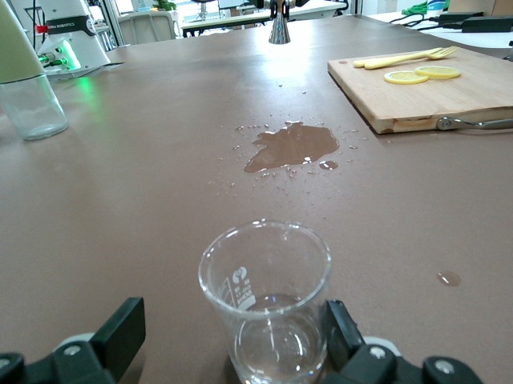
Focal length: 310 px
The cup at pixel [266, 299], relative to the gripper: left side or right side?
right
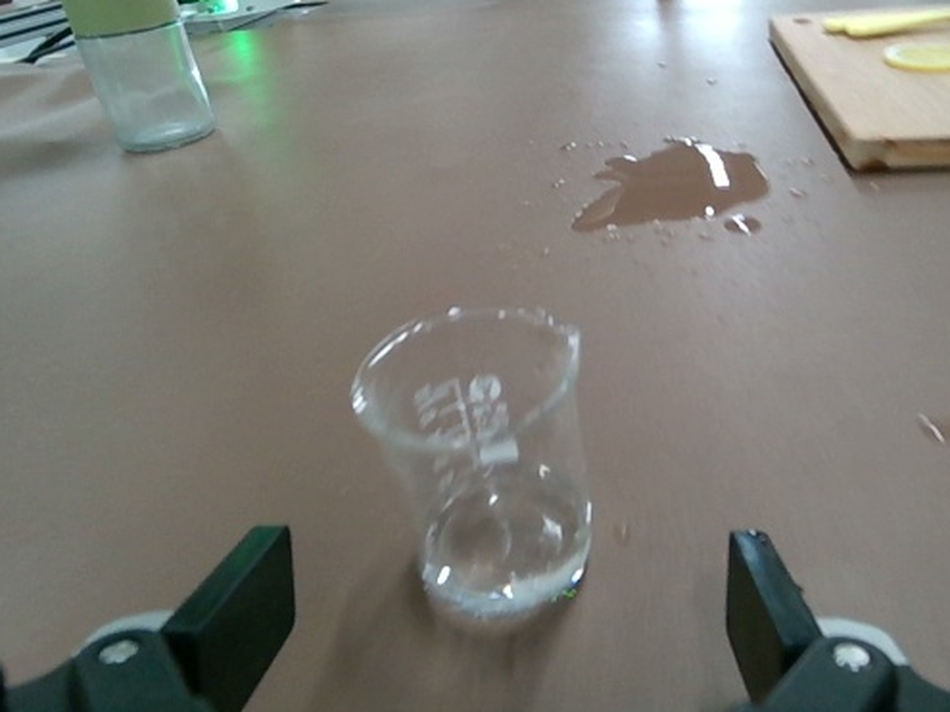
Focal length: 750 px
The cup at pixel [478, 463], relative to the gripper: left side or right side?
left
